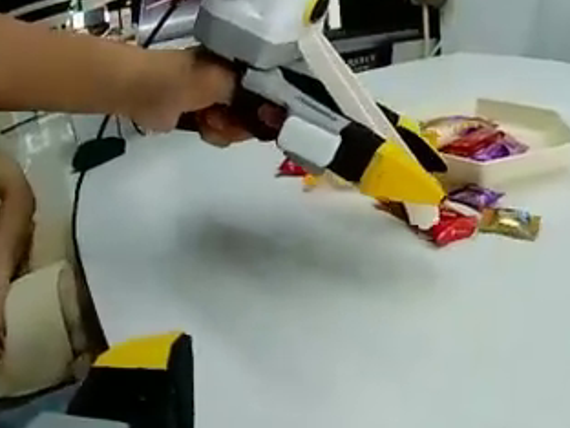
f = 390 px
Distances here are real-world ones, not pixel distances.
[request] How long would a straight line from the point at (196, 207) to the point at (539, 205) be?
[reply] 310 millimetres
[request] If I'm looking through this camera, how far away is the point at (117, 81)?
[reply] 234 millimetres
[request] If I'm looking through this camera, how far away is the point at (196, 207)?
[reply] 373 millimetres
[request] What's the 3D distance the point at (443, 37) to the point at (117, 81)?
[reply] 2842 millimetres
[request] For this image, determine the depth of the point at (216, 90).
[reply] 227 millimetres
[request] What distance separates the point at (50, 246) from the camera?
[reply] 679 millimetres
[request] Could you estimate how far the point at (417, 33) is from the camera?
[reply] 2395 millimetres
